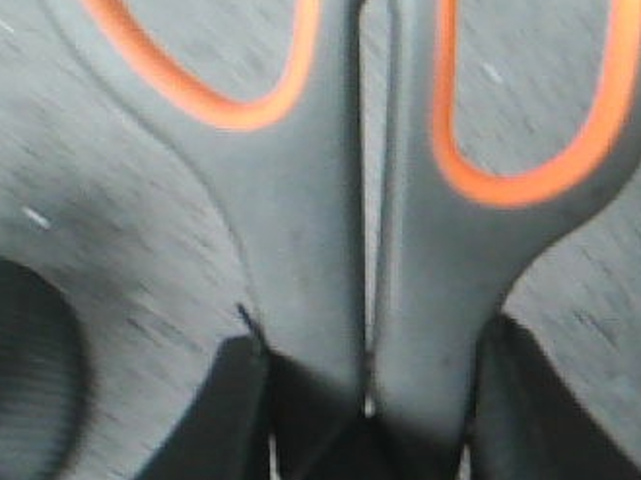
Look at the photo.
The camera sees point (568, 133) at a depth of 28.1 cm.
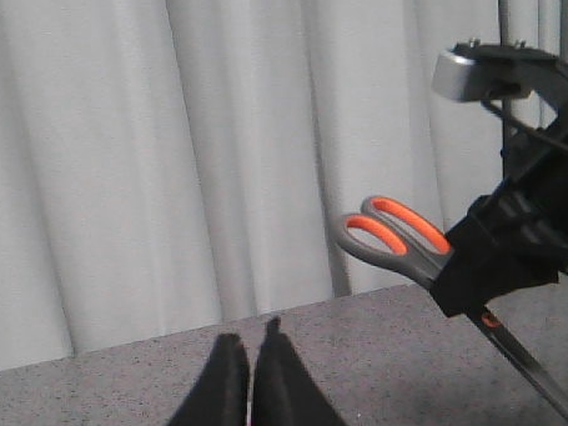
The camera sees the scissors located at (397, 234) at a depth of 39.3 cm.
